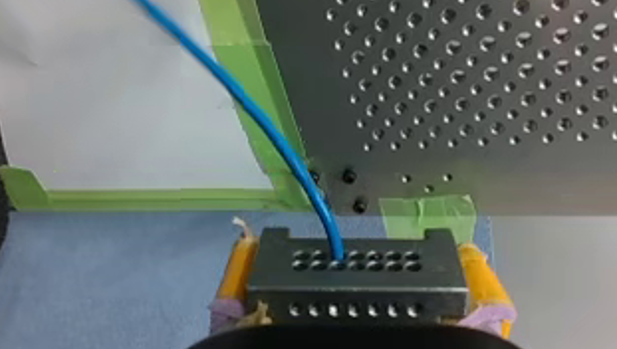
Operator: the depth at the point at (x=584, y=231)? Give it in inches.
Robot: 20.8 inches, roughly.
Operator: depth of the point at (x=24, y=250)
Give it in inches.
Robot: It's 26.0 inches away.
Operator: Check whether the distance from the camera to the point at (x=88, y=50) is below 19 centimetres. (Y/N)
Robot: N
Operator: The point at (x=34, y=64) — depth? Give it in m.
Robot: 0.469 metres, roughly.
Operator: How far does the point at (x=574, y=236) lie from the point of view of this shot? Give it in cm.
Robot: About 53.7 centimetres from the camera.
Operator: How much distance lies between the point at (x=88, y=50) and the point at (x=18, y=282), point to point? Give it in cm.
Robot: Roughly 35.0 centimetres.
